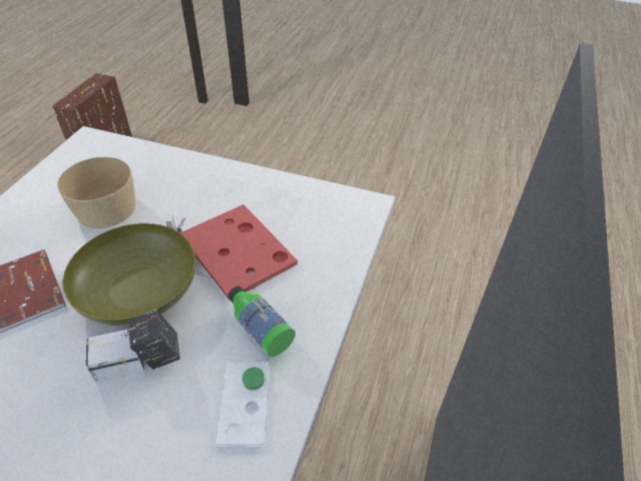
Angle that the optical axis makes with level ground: 46°
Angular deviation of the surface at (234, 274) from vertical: 90°
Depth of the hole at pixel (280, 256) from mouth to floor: 1 centimeter
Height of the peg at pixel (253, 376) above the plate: 1 centimeter
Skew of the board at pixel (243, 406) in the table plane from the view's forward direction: 2°
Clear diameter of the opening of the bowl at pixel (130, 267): 22 centimeters
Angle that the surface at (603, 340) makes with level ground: 0°
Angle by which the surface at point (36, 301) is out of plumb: 90°
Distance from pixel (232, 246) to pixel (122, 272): 21 centimeters
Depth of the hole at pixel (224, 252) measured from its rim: 1 centimeter
